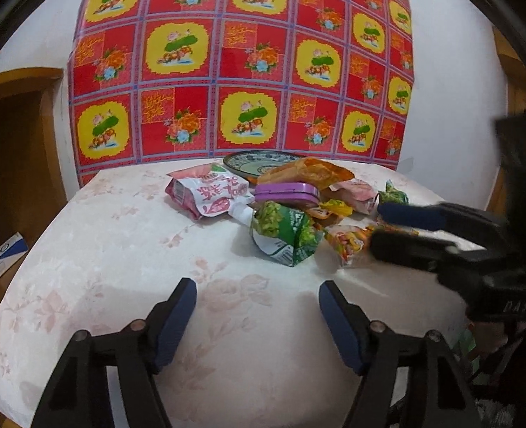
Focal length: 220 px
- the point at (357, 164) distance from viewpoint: 46 centimeters
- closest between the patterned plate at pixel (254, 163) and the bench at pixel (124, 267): the bench
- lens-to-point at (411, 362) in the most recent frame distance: 5 centimeters
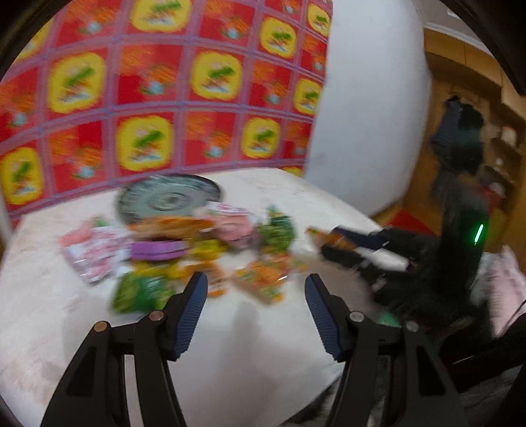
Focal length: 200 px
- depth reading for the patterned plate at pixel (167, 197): 31 centimeters
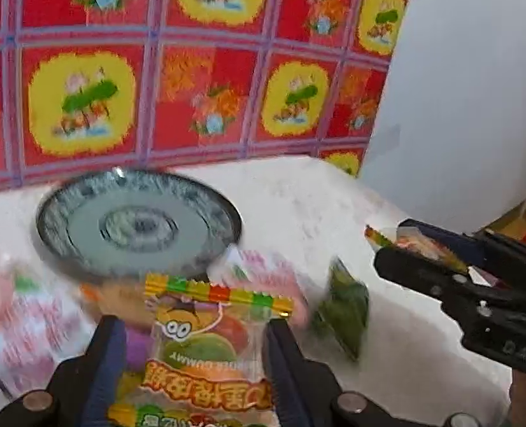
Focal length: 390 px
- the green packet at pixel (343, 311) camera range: 25 centimeters
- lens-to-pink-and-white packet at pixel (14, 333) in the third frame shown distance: 17 centimeters
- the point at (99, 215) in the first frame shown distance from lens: 18 centimeters
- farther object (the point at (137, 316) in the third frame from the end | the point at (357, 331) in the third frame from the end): the point at (137, 316) in the third frame from the end
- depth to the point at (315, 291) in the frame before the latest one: 10 centimeters
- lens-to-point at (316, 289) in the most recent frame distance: 32 centimeters
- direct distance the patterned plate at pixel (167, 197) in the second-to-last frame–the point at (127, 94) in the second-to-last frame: 22 centimeters
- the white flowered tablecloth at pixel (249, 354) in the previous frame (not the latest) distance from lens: 13 centimeters
